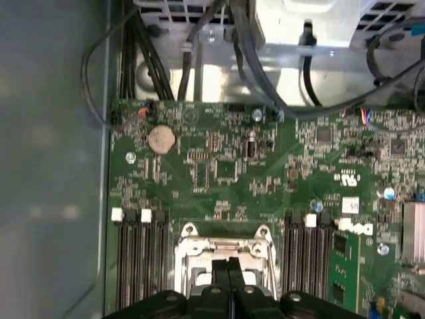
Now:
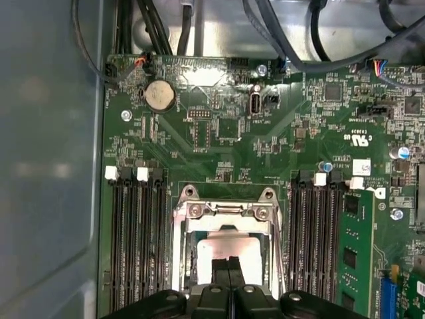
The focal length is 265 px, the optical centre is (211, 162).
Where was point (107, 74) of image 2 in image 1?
[112, 121]
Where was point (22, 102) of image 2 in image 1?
[40, 170]
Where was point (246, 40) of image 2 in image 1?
[243, 83]
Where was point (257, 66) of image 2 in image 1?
[253, 110]
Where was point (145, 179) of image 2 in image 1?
[149, 220]
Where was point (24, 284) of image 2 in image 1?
out of view
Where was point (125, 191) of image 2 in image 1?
[129, 230]
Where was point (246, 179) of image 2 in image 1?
[242, 216]
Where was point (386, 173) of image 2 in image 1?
[373, 210]
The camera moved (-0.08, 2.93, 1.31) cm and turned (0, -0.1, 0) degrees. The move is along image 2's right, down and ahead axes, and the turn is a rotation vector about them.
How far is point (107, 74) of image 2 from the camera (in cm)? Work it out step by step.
Match in image 1: (112, 121)
Lens distortion: small
Corrected for the turn = (112, 121) rotated by (0, 0.1, 0) degrees = (113, 121)
Parallax in y = 121 - 74 = 47 px
Pixels from centre = 121 - 162 = -41 px
Depth = (focal length * move down - pixels from centre * move ahead) / parallax = (265 * 2.93 - (-41) * 1.31) / 47 = (776.45 - (-53.71)) / 47 = 830.16 / 47 = 17.7 cm
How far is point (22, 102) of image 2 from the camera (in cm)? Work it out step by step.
Match in image 1: (40, 170)
Lens distortion: small
Corrected for the turn = (40, 170) rotated by (0, 0.1, 0) degrees = (41, 170)
Parallax in y = 170 - 102 = 68 px
Pixels from centre = 170 - 162 = 8 px
Depth = (focal length * move down - pixels from centre * move ahead) / parallax = (265 * 2.93 - 8 * 1.31) / 68 = (776.45 - 10.48) / 68 = 765.97 / 68 = 11.3 cm
